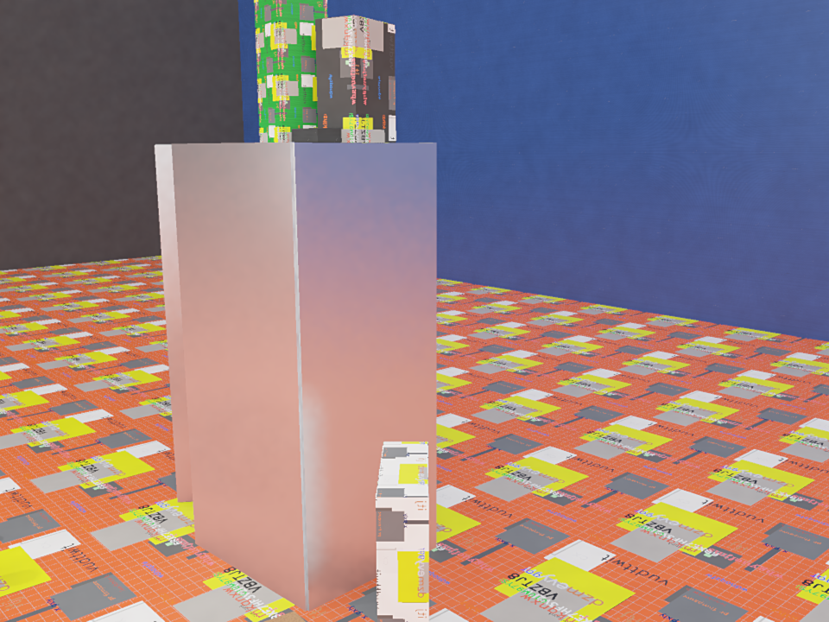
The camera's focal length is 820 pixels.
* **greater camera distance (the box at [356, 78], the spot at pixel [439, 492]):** the spot at pixel [439, 492]
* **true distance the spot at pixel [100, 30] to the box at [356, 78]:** 145.7in
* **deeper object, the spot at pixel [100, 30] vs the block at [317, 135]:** the spot at pixel [100, 30]
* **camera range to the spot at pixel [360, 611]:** 41.7in
